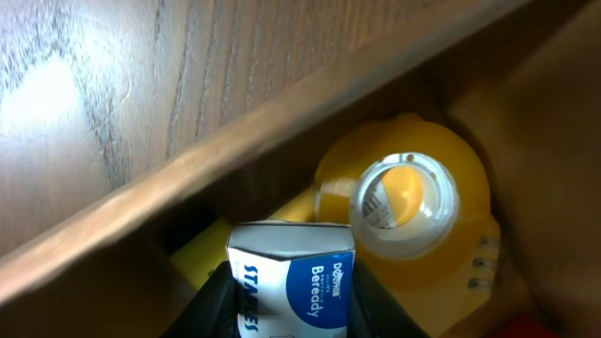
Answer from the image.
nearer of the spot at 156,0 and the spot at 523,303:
spot at 156,0
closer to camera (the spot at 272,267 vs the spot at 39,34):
spot at 272,267
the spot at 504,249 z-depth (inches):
6.2
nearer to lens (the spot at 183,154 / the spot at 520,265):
spot at 183,154
